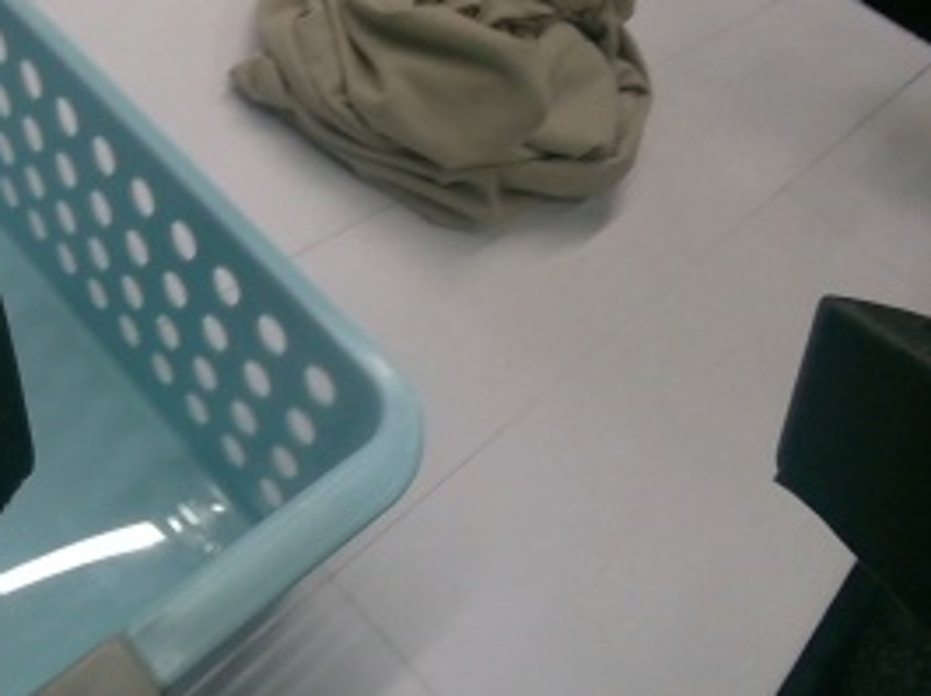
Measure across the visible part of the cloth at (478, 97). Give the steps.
Real size ≈ 16.9 cm
Edge pixels: (246, 97), (649, 97)
Apparent size = 649 − 246 = 403 px
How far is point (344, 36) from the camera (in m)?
0.281
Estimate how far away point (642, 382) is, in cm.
27.0
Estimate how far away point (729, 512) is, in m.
0.248
